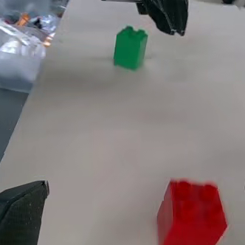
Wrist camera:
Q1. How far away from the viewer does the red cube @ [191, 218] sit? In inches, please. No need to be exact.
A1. 6 inches.

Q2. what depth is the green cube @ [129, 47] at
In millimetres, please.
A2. 347 millimetres.

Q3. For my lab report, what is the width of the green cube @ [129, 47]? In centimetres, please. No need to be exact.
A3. 4 centimetres.

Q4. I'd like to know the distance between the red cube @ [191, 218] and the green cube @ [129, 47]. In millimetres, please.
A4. 254 millimetres.

